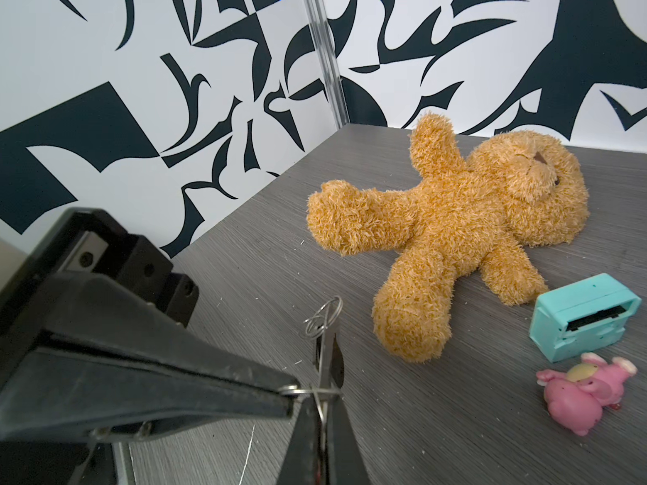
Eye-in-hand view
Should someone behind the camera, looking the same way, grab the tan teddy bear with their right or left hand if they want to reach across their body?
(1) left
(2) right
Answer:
1
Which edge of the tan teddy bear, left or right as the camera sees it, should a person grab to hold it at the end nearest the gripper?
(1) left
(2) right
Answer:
1
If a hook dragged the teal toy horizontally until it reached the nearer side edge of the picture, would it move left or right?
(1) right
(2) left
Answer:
1
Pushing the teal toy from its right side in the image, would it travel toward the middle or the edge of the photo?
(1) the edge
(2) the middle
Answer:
2
